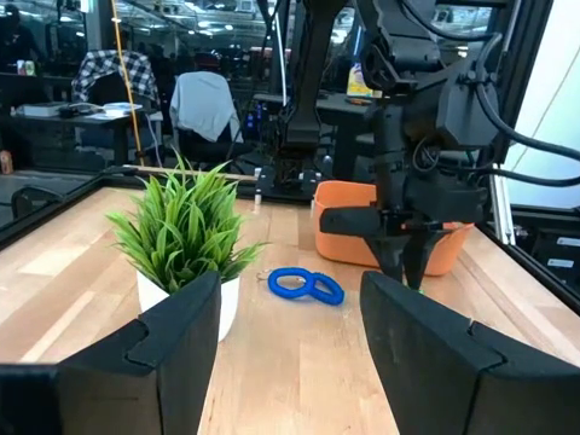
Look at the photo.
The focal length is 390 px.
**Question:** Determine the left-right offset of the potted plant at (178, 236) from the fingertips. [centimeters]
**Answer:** 7.0 centimeters to the left

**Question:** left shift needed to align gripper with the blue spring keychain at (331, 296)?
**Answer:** no

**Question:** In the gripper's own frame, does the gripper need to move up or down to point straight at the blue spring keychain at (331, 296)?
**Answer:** down

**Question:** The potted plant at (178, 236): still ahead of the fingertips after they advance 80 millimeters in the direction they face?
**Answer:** yes

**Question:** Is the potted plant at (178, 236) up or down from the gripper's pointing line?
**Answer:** down

